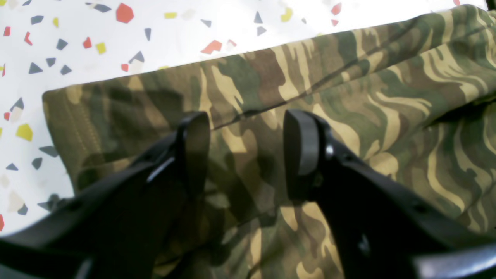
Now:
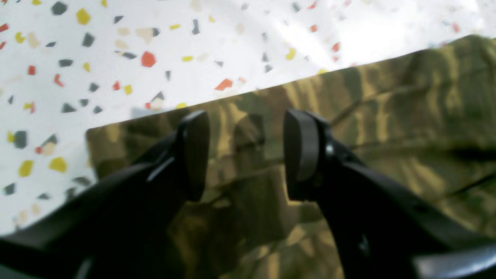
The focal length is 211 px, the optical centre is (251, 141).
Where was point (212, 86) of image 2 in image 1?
[198, 49]
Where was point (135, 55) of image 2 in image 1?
[108, 8]
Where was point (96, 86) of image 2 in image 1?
[64, 43]
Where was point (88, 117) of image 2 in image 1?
[54, 78]
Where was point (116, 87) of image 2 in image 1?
[87, 45]
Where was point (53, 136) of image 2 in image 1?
[20, 100]
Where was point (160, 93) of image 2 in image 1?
[139, 53]
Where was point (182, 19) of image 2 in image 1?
out of view
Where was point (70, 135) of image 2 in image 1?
[37, 98]
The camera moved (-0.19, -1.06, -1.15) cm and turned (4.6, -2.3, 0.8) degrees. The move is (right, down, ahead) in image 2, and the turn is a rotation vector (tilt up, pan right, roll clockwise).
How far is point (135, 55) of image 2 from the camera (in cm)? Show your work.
Same point in image 1: (108, 8)
Lens distortion: small
With the camera's turn undone = (108, 8) rotated by (-4.6, 2.3, -0.8) degrees = (124, 35)
Parallax in y = 35 − 55 = -20 px
Pixels from centre = 35 − 141 = -106 px
Depth = (focal length × move down − pixels from centre × move ahead) ÷ parallax = (211 × (-1.06) − (-106) × (-1.15)) ÷ (-20) = (-223.66 − 121.9) ÷ (-20) = -345.56 ÷ (-20) = 17.3 cm
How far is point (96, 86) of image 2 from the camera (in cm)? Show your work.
Same point in image 1: (64, 43)
Lens distortion: small
With the camera's turn undone = (64, 43) rotated by (-4.6, 2.3, -0.8) degrees = (83, 68)
Parallax in y = 68 − 86 = -18 px
Pixels from centre = 68 − 141 = -73 px
Depth = (focal length × move down − pixels from centre × move ahead) ÷ parallax = (211 × (-1.06) − (-73) × (-1.15)) ÷ (-18) = (-223.66 − 83.95) ÷ (-18) = -307.61 ÷ (-18) = 17.1 cm
